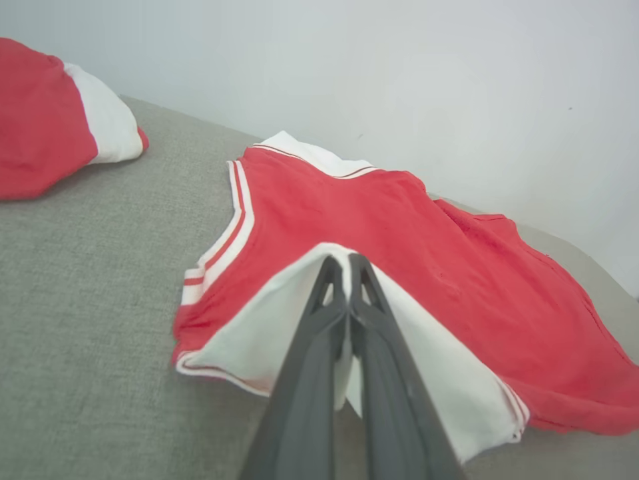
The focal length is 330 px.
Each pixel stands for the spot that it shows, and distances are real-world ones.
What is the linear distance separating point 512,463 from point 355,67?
55.8 centimetres

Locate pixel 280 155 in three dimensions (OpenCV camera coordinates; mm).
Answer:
(-39, -86, 335)

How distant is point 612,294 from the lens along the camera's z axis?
484 millimetres

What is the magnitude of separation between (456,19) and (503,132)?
0.241 meters

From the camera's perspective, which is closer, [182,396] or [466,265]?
[182,396]

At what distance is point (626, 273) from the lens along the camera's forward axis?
0.977m

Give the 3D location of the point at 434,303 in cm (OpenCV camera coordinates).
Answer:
(9.4, 5.2, 25.7)

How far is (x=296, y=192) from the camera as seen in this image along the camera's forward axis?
11.42 inches

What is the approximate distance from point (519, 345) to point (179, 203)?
29.9 centimetres

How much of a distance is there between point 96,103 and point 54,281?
15.5cm

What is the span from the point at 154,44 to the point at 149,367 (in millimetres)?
513

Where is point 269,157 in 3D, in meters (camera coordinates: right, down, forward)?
(-0.047, -0.080, 0.320)

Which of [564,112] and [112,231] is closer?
[112,231]

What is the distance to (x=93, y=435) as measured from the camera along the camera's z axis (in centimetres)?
12.6

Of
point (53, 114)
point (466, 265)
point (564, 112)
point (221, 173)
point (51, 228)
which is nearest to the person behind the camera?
point (51, 228)

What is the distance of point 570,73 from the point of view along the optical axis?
583mm

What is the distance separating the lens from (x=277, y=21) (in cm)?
49.2

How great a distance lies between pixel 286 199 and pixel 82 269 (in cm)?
15.5

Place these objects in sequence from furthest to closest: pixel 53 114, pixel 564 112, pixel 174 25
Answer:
pixel 564 112
pixel 174 25
pixel 53 114

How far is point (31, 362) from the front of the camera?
13.6 centimetres

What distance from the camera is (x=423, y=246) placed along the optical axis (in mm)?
309

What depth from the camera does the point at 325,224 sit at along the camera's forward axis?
27.7cm

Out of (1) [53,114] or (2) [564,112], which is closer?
(1) [53,114]
